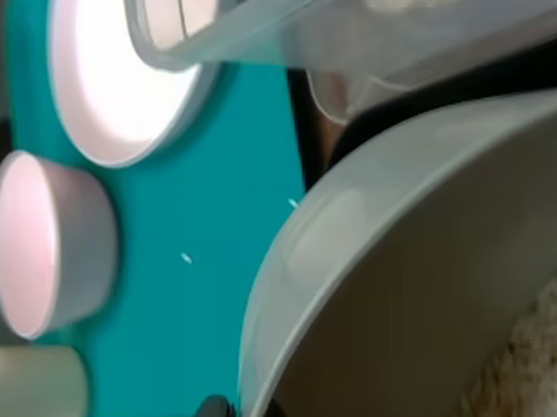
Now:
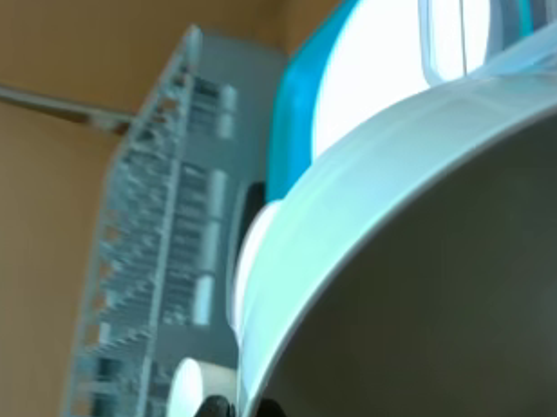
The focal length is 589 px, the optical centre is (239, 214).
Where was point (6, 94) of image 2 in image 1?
out of view
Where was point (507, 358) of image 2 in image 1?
out of view
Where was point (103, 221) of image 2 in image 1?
out of view
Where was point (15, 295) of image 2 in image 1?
out of view
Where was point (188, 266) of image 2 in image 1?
out of view
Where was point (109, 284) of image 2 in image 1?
out of view
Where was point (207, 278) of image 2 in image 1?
out of view
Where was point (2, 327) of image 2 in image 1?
out of view
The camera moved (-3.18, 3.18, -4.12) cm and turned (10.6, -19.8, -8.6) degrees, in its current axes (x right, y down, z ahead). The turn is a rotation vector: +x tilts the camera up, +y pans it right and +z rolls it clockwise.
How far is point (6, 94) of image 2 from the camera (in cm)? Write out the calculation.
Same point in image 1: out of view, so can't triangulate
Depth by eye: about 113.1 cm
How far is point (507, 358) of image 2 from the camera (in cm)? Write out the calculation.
Same point in image 1: out of view, so can't triangulate
Depth by eye: about 15.0 cm
